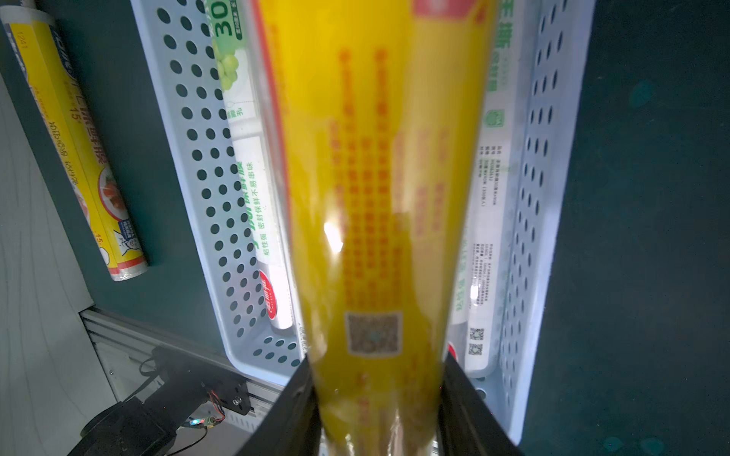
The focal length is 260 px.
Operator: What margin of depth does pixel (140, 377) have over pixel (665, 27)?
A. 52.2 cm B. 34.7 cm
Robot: B
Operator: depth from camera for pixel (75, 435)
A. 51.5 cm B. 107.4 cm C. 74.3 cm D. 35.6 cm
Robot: A
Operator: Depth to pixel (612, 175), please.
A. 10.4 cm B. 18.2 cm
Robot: B
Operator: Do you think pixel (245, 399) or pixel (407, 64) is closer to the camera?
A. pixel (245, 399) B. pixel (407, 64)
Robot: B
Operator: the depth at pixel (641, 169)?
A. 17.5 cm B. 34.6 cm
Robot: A
